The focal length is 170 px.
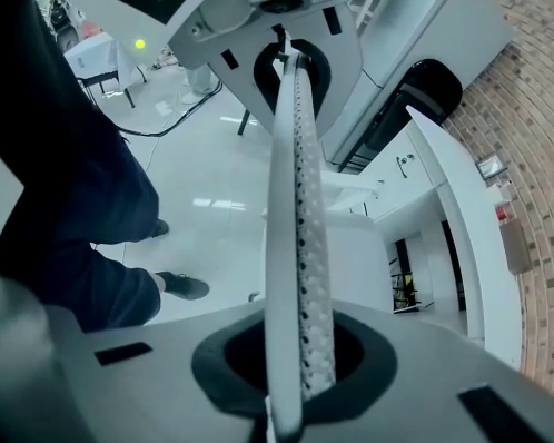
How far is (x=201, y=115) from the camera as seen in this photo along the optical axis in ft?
3.723

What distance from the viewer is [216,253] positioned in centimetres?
82.7

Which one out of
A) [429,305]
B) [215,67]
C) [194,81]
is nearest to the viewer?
[215,67]

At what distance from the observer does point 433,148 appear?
0.377m

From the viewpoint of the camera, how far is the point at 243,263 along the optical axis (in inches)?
32.76

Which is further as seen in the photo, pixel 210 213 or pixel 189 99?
pixel 189 99

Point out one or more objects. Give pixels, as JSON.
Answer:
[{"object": "desk", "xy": [459, 223]}]

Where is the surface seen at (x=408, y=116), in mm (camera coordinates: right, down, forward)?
(718, -586, 663)

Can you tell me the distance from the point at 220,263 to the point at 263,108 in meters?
0.805

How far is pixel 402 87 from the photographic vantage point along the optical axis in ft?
1.810

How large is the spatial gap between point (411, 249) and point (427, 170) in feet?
2.344

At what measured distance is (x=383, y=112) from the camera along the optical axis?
697 mm

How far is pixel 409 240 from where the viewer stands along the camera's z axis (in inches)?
36.85

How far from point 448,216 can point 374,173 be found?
43.3 cm

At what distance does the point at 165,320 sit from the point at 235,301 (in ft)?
1.152

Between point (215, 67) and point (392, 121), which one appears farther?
point (392, 121)

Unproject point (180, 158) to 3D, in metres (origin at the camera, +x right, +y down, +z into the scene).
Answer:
(-0.620, -0.391, 0.972)

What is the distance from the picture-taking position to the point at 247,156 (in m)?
1.078
